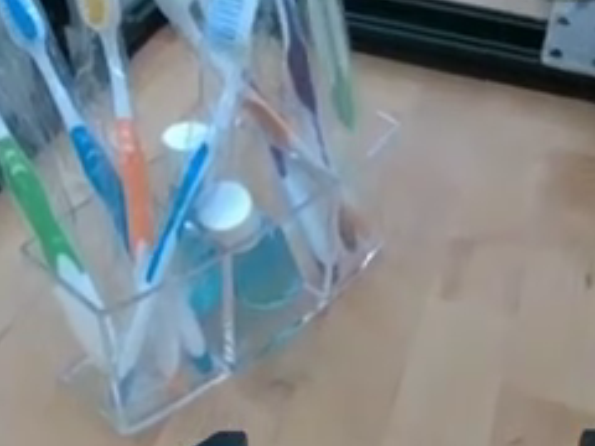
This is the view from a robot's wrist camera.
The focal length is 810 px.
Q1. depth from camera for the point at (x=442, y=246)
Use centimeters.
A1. around 45.1 cm

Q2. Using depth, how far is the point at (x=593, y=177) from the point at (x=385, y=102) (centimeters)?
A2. around 14.8 cm

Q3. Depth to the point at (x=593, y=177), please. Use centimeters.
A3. around 50.7 cm

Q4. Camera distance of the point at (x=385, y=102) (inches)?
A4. around 22.2 in

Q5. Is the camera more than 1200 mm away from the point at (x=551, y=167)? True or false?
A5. false

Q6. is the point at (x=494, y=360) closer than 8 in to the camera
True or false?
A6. false

